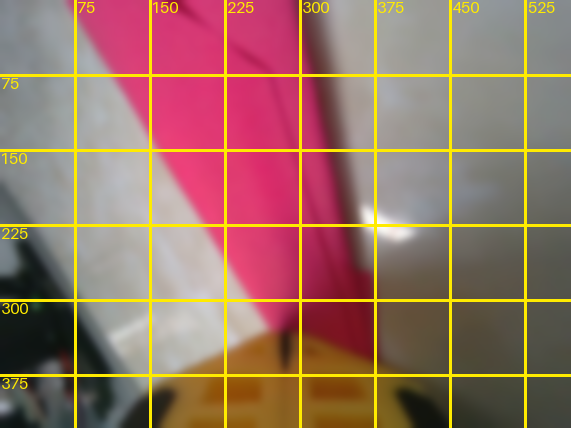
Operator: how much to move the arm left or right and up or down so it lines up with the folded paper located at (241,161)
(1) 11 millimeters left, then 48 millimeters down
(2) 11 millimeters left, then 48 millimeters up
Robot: 2
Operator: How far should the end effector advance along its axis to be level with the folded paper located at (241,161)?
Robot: 13 millimeters
